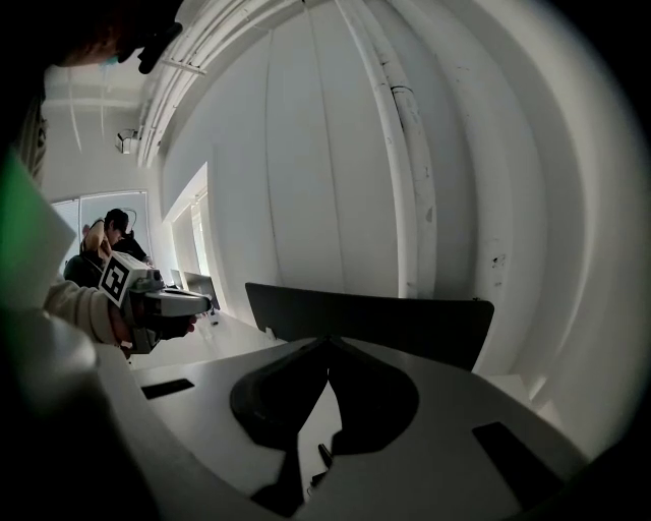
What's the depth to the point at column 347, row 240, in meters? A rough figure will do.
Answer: 0.50 meters
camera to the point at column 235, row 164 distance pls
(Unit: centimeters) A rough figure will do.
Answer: 68 centimeters
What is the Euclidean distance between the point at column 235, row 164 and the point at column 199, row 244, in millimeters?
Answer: 1217 millimeters
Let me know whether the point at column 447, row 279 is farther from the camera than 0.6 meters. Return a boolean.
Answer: False
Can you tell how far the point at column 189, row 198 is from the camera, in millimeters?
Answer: 1319 millimeters
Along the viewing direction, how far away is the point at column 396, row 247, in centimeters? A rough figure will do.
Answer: 44 centimeters
